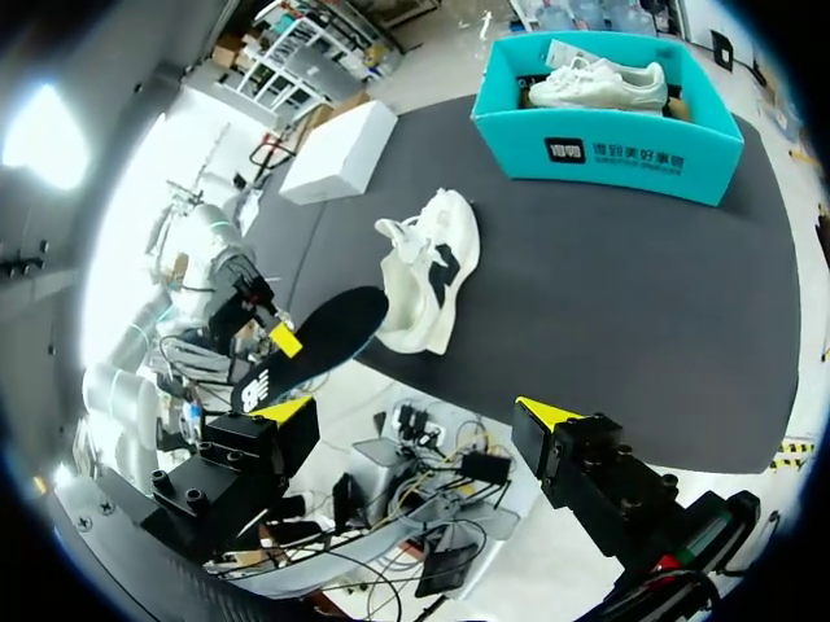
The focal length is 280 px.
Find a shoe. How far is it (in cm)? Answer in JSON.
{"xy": [428, 266], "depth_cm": 39.3}
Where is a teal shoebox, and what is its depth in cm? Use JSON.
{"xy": [610, 145], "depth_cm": 25.4}
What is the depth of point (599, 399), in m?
0.294
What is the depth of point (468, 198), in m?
0.484
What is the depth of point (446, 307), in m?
0.430
